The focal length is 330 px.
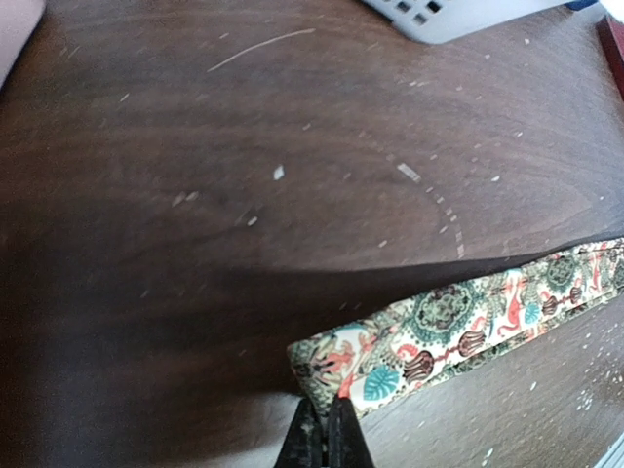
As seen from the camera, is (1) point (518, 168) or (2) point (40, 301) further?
(1) point (518, 168)

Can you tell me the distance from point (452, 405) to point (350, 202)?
0.112 metres

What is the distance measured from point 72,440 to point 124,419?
0.090 feet

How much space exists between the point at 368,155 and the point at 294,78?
0.047m

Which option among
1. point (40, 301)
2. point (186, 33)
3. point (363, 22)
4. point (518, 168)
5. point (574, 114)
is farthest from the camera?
point (574, 114)

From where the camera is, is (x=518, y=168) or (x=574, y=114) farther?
(x=574, y=114)

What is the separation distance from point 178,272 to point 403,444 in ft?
0.409

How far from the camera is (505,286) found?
0.485ft

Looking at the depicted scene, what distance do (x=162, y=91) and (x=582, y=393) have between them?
0.339 meters

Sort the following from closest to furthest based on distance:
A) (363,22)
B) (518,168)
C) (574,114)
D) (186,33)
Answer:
(186,33) → (363,22) → (518,168) → (574,114)

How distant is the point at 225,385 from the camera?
0.362 ft

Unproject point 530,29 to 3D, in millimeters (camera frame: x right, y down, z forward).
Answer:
(189, -193, 211)

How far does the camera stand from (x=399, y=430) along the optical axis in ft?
0.432

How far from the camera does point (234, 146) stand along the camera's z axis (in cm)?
12.0

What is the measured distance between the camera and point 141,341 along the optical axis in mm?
102

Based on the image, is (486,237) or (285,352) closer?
(285,352)

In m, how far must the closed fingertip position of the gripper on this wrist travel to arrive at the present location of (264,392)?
0.031

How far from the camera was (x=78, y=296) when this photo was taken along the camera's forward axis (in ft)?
0.313

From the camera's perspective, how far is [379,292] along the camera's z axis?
0.134 m

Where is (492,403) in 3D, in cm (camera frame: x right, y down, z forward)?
(9.6, 8.9, 15.2)

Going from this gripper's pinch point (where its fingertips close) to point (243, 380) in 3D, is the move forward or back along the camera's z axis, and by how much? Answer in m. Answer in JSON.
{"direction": "forward", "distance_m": 0.019}

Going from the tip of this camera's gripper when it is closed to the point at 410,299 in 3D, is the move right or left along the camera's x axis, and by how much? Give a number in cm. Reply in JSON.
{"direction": "right", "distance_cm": 3.5}

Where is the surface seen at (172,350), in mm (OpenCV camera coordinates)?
(-54, 38, 105)

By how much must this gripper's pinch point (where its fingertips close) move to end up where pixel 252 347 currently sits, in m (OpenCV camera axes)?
(-0.026, -0.014, 0.022)

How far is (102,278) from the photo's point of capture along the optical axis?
0.326 feet

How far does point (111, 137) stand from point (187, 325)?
77 mm

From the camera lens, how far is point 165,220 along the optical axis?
0.109 metres
